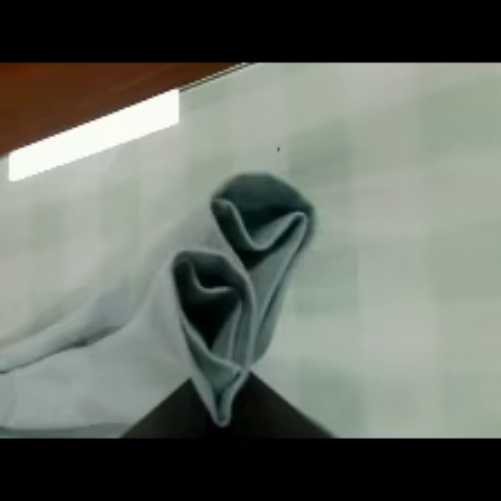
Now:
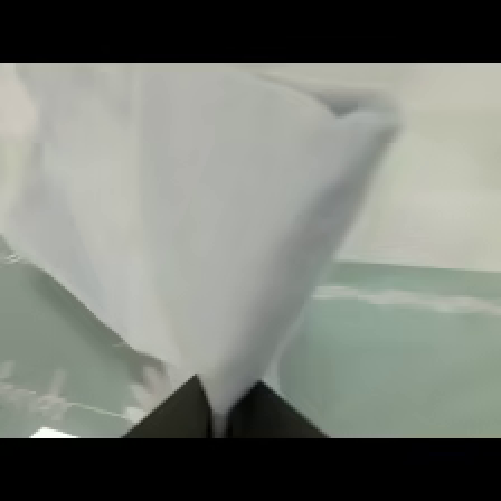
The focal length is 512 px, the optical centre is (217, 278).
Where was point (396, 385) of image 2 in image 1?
out of view
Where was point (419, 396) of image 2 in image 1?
out of view
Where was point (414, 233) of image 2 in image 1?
out of view
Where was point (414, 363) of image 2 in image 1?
out of view
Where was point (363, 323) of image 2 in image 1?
out of view
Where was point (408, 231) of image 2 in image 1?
out of view
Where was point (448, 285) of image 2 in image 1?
out of view
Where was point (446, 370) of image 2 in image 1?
out of view
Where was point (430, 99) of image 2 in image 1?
out of view
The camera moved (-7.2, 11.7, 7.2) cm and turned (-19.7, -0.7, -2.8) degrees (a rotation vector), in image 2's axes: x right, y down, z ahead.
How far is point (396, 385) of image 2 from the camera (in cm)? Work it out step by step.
Same point in image 1: out of view, so can't triangulate
Estimated depth ≈ 29.0 cm
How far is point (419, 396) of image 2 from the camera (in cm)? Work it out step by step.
Same point in image 1: out of view, so can't triangulate
Estimated depth ≈ 28.6 cm
